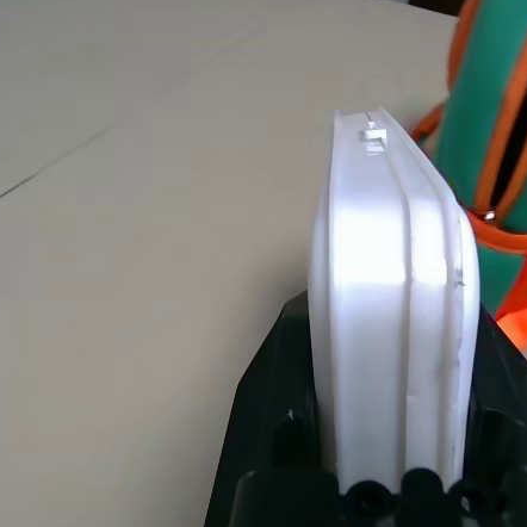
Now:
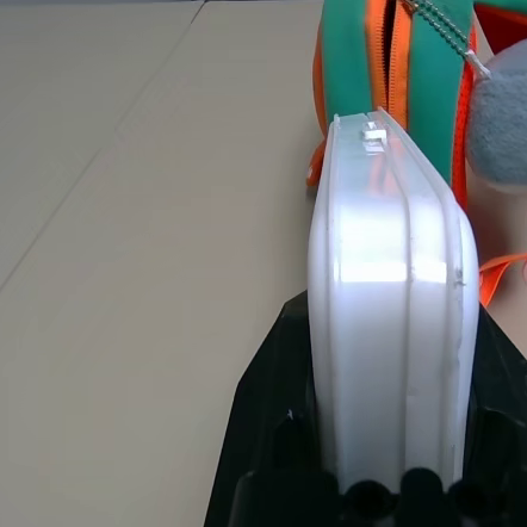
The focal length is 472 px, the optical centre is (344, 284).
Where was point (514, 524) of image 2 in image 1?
on the gripper
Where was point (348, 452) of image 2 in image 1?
moved
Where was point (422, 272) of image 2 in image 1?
moved
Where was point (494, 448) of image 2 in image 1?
on the gripper
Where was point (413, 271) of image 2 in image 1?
moved
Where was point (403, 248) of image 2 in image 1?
moved
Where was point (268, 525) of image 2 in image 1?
on the gripper
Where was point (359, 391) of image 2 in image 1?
moved
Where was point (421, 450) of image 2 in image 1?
moved
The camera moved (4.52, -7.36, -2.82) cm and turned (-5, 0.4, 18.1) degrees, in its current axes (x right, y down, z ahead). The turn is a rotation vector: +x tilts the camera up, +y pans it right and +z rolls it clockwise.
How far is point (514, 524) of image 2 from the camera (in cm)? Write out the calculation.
Same point in image 1: it moves with the camera, so can't triangulate
Depth: about 5.6 cm
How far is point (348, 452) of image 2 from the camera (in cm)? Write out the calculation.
Same point in image 1: it moved, so can't triangulate
Depth: about 8.0 cm
